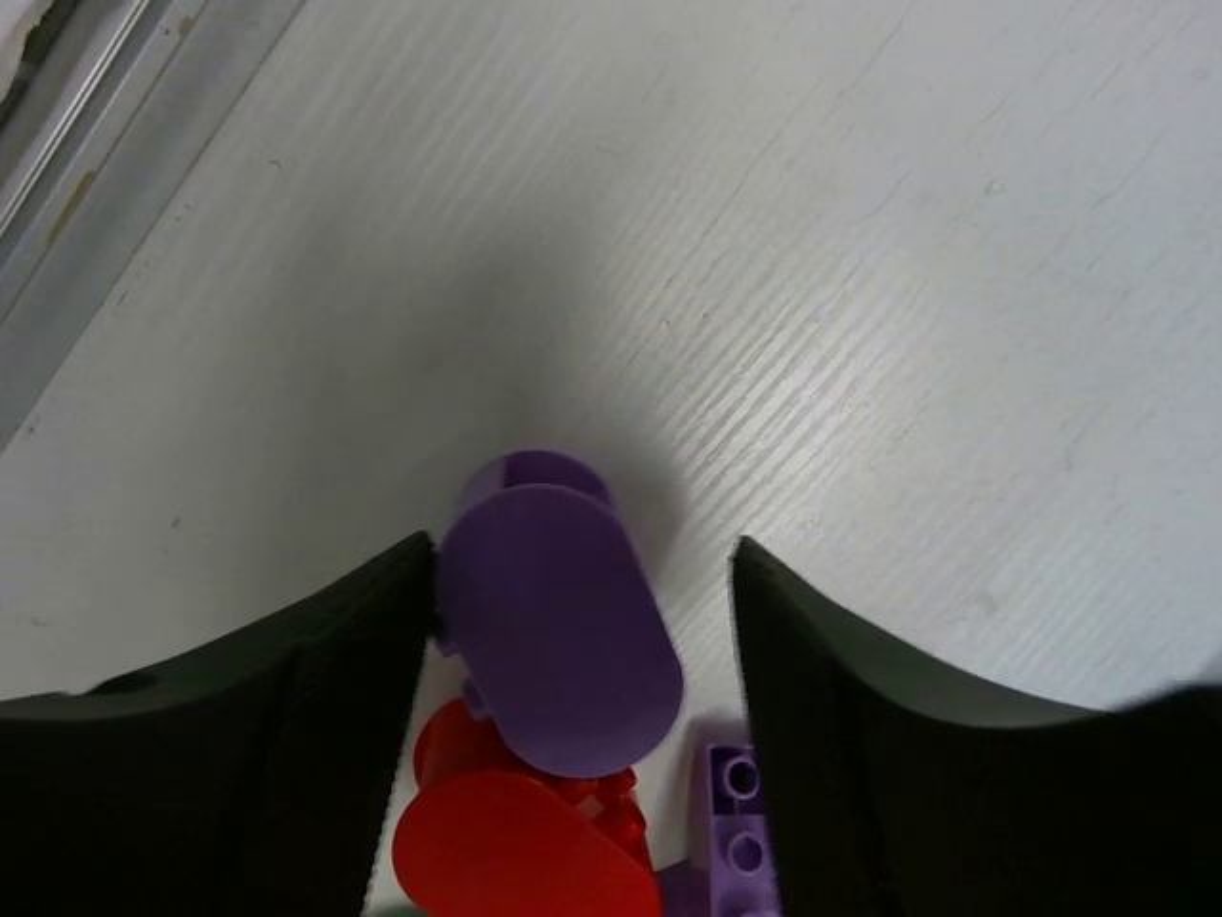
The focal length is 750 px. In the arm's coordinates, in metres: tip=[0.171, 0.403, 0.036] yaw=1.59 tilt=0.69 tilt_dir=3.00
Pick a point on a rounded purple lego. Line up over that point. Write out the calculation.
Rounded purple lego: at (564, 619)
Spot straight below the gripper: (579, 553)
Offset right in the image ≈ -0.004 m
Offset up in the image ≈ -0.010 m
Image right, in the arm's axes = (cos(yaw), sin(yaw)) = (cos(1.59), sin(1.59)) = (-0.019, 1.000)
Image up, in the arm's axes = (-sin(yaw), cos(yaw)) = (-1.000, -0.019)
Move = offset right × image right + offset up × image up = -0.004 × (-0.019, 1.000) + (-0.010) × (-1.000, -0.019) = (0.010, -0.004) m
Target = tip + move = (0.171, 0.403) + (0.010, -0.004) = (0.181, 0.399) m
Distance to move = √(0.010² + (-0.004)²) = 0.011 m
Already lined up (within 0.02 m)? 0.011 < 0.02, so yes
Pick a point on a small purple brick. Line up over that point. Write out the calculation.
Small purple brick: at (743, 831)
Spot straight below the gripper: (579, 553)
Offset right in the image ≈ 0.037 m
Offset up in the image ≈ -0.069 m
Image right, in the arm's axes = (cos(yaw), sin(yaw)) = (cos(1.59), sin(1.59)) = (-0.019, 1.000)
Image up, in the arm's axes = (-sin(yaw), cos(yaw)) = (-1.000, -0.019)
Move = offset right × image right + offset up × image up = 0.037 × (-0.019, 1.000) + (-0.069) × (-1.000, -0.019) = (0.068, 0.038) m
Target = tip + move = (0.171, 0.403) + (0.068, 0.038) = (0.239, 0.441) m
Distance to move = √(0.068² + 0.038²) = 0.078 m
Already lined up (within 0.02 m)? 0.078 ≥ 0.02, so no
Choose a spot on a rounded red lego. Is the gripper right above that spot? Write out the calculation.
Rounded red lego: at (526, 849)
Spot straight below the gripper: (579, 553)
Offset right in the image ≈ -0.012 m
Offset up in the image ≈ -0.061 m
Image right, in the arm's axes = (cos(yaw), sin(yaw)) = (cos(1.59), sin(1.59)) = (-0.019, 1.000)
Image up, in the arm's axes = (-sin(yaw), cos(yaw)) = (-1.000, -0.019)
Move = offset right × image right + offset up × image up = -0.012 × (-0.019, 1.000) + (-0.061) × (-1.000, -0.019) = (0.061, -0.011) m
Target = tip + move = (0.171, 0.403) + (0.061, -0.011) = (0.232, 0.392) m
Distance to move = √(0.061² + (-0.011)²) = 0.062 m
Lined up (within 0.02 m)? 0.062 ≥ 0.02, so no
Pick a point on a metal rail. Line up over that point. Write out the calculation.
Metal rail: at (96, 144)
Spot straight below the gripper: (579, 553)
Offset right in the image ≈ -0.093 m
Offset up in the image ≈ 0.079 m
Image right, in the arm's axes = (cos(yaw), sin(yaw)) = (cos(1.59), sin(1.59)) = (-0.019, 1.000)
Image up, in the arm's axes = (-sin(yaw), cos(yaw)) = (-1.000, -0.019)
Move = offset right × image right + offset up × image up = -0.093 × (-0.019, 1.000) + 0.079 × (-1.000, -0.019) = (-0.077, -0.095) m
Target = tip + move = (0.171, 0.403) + (-0.077, -0.095) = (0.094, 0.308) m
Distance to move = √((-0.077)² + (-0.095)²) = 0.122 m
Already lined up (within 0.02 m)? 0.122 ≥ 0.02, so no
